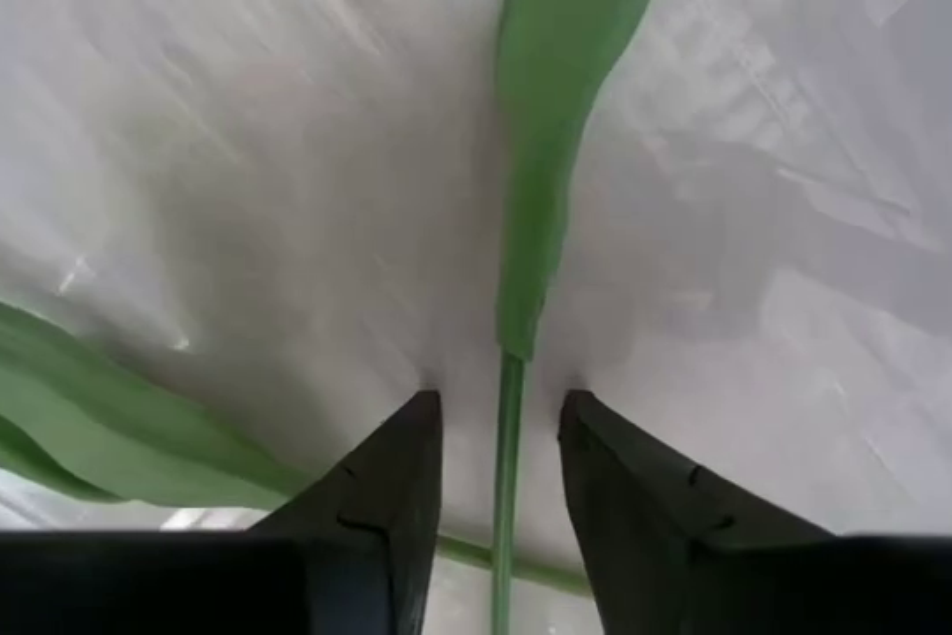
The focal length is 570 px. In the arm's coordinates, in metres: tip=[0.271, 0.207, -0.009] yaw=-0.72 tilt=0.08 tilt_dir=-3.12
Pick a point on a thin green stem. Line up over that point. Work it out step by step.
Thin green stem: at (506, 463)
Where the gripper would land: (501, 418)
Gap right in the picture ≈ 0.001 m
Gap up in the picture ≈ -0.006 m
Picture right, in the arm's axes = (cos(yaw), sin(yaw)) = (cos(-0.72), sin(-0.72)) = (0.752, -0.659)
Picture up, in the arm's axes = (-sin(yaw), cos(yaw)) = (0.659, 0.752)
Move = gap right × picture right + gap up × picture up = 0.001 × (0.752, -0.659) + (-0.006) × (0.659, 0.752) = (-0.003, -0.005) m
Goal = tip + move = (0.271, 0.207) + (-0.003, -0.005) = (0.268, 0.202) m
Distance to move = √((-0.003)² + (-0.005)²) = 0.006 m
Lined up already (within 0.02 m)? 0.006 < 0.02, so yes
